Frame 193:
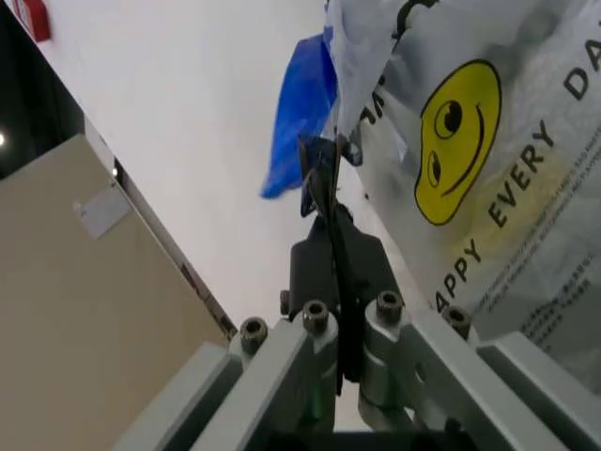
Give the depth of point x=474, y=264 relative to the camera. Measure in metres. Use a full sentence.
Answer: The range from the camera to point x=474, y=264 is 0.33 m.
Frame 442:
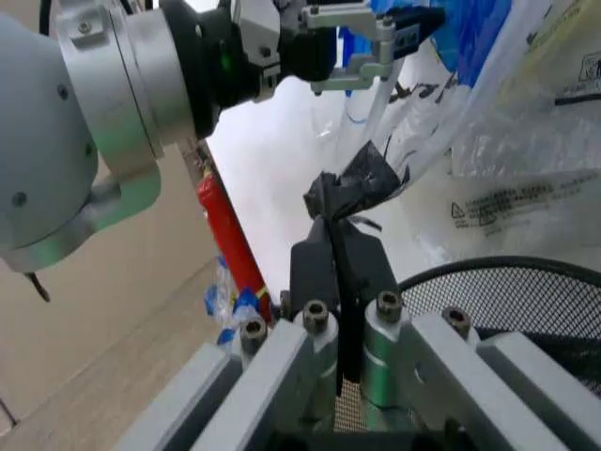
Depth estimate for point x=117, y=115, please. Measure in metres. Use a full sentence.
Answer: The distance from the camera to point x=117, y=115 comes out to 0.17 m.
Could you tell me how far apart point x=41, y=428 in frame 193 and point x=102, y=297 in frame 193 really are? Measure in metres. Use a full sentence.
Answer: Between point x=41, y=428 in frame 193 and point x=102, y=297 in frame 193, the distance is 0.57 m.
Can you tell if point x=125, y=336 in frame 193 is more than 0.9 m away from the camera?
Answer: Yes
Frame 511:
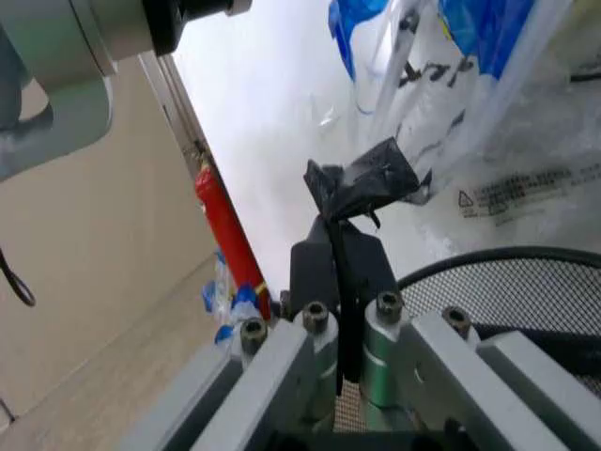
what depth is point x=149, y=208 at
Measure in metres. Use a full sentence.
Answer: From where the picture was taken, point x=149, y=208 is about 1.99 m away.
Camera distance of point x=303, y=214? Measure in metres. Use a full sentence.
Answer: The camera is separated from point x=303, y=214 by 0.71 m.
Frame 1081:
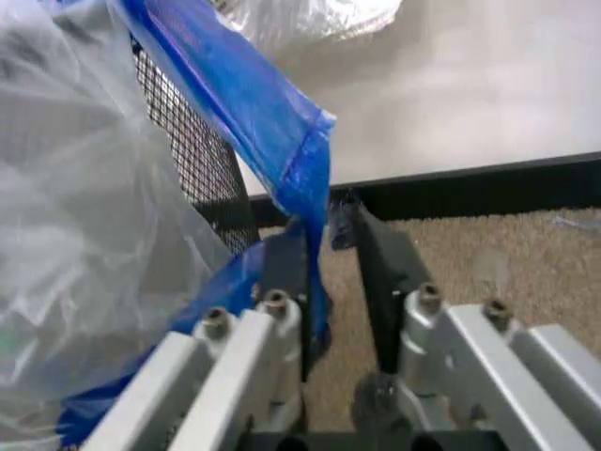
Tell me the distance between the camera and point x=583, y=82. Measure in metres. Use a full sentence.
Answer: Point x=583, y=82 lies at roughly 0.29 m from the camera.
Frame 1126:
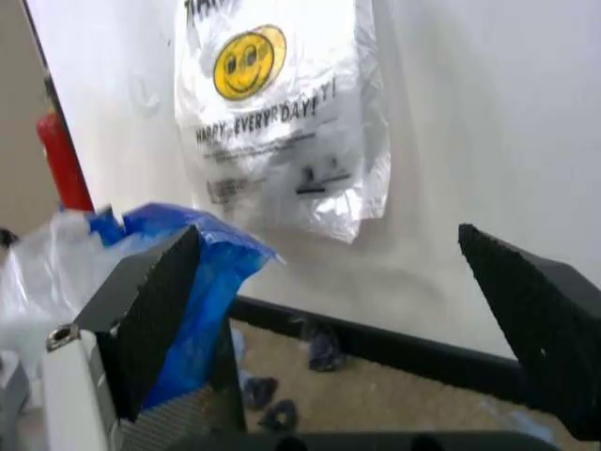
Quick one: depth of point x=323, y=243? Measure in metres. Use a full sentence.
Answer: The camera sees point x=323, y=243 at a depth of 0.50 m.
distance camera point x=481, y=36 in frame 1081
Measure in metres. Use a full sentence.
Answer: Looking through the camera, point x=481, y=36 in frame 1081 is about 0.30 m away.
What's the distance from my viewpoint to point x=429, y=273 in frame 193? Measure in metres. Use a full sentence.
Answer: The depth of point x=429, y=273 in frame 193 is 0.38 m.
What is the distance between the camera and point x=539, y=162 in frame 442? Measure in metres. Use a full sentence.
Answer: The scene depth at point x=539, y=162 in frame 442 is 0.29 m.
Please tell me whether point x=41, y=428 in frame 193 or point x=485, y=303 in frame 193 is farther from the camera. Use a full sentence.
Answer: Between point x=41, y=428 in frame 193 and point x=485, y=303 in frame 193, the greater distance from the camera belongs to point x=41, y=428 in frame 193.
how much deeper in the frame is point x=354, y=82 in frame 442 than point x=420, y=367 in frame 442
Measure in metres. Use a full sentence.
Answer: Compared with point x=420, y=367 in frame 442, point x=354, y=82 in frame 442 is farther from the lens by 0.14 m.
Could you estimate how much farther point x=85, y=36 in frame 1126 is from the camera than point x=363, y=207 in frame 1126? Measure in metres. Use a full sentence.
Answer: The extra depth of point x=85, y=36 in frame 1126 over point x=363, y=207 in frame 1126 is 0.37 m.
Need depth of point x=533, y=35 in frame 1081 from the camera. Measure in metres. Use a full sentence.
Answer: The camera is separated from point x=533, y=35 in frame 1081 by 0.29 m.
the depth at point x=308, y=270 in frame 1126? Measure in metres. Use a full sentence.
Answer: The camera sees point x=308, y=270 in frame 1126 at a depth of 0.53 m.
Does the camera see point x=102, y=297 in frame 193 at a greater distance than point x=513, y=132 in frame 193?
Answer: Yes
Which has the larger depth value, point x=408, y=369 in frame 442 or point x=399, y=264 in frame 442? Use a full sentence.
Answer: For point x=408, y=369 in frame 442 versus point x=399, y=264 in frame 442, the deeper object is point x=399, y=264 in frame 442.
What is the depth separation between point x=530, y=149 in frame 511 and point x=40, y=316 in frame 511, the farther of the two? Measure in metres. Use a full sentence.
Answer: Relative to point x=530, y=149 in frame 511, point x=40, y=316 in frame 511 is further back by 1.41 m.
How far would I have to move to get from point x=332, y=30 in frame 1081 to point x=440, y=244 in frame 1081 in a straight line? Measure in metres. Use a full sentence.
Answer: The distance of point x=332, y=30 in frame 1081 from point x=440, y=244 in frame 1081 is about 0.23 m.
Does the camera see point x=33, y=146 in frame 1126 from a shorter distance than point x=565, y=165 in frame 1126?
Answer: No
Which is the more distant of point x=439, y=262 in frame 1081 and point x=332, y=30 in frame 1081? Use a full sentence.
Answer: Of point x=439, y=262 in frame 1081 and point x=332, y=30 in frame 1081, the one sitting further away is point x=439, y=262 in frame 1081.
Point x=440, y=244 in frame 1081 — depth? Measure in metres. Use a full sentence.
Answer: The depth of point x=440, y=244 in frame 1081 is 0.38 m.
